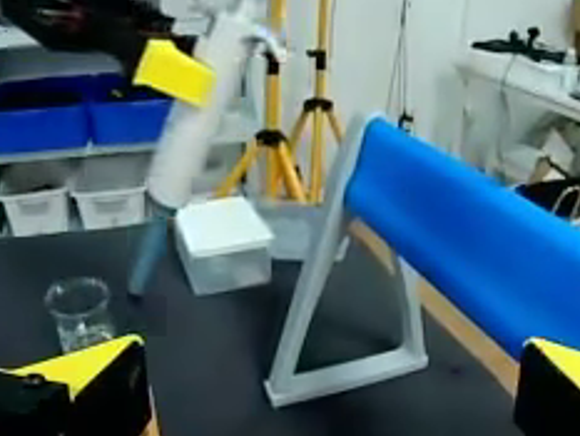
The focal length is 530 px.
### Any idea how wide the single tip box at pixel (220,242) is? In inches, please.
around 4.6in

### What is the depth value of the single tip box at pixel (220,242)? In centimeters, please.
around 60.5cm

